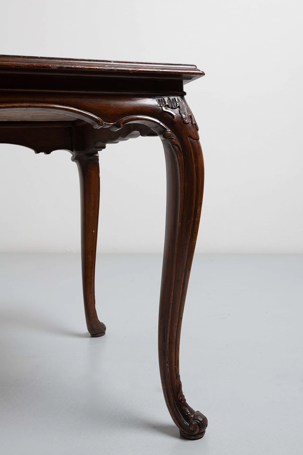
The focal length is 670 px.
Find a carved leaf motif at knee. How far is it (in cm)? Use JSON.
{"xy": [181, 108], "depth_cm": 141.0}
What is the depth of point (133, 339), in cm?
208.1
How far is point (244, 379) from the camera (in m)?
1.788
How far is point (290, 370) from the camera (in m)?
1.859
